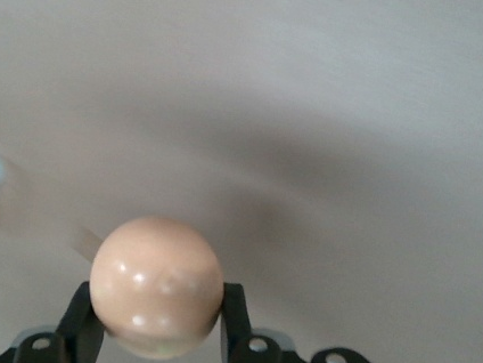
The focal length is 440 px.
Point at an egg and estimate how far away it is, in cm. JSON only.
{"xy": [155, 287], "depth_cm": 12.9}
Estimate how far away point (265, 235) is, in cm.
32.0
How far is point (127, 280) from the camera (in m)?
0.131
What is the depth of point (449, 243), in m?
0.287
